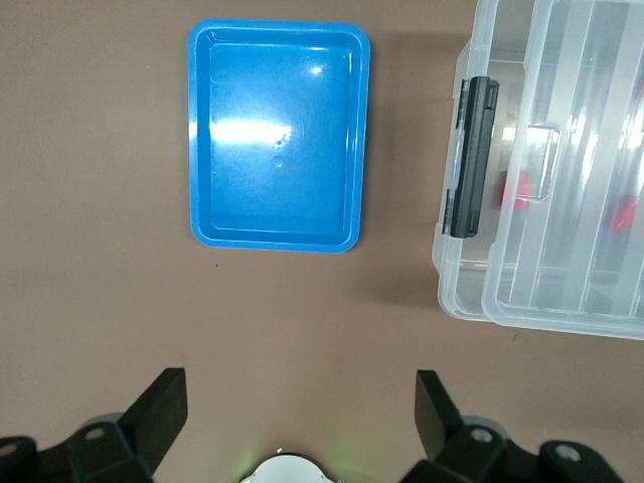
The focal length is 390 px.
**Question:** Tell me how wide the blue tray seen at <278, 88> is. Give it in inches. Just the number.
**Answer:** 10

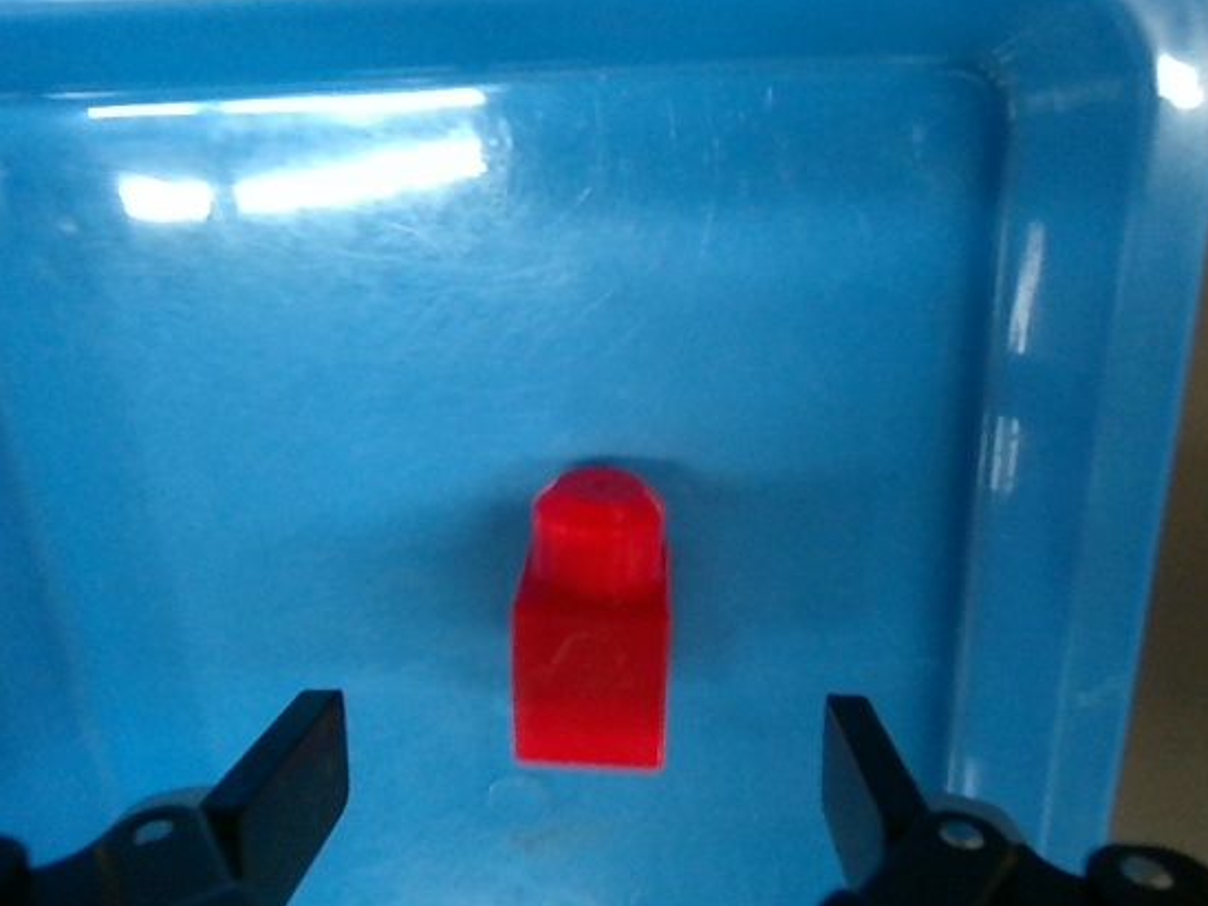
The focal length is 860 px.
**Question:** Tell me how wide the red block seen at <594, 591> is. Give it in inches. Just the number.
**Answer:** 1

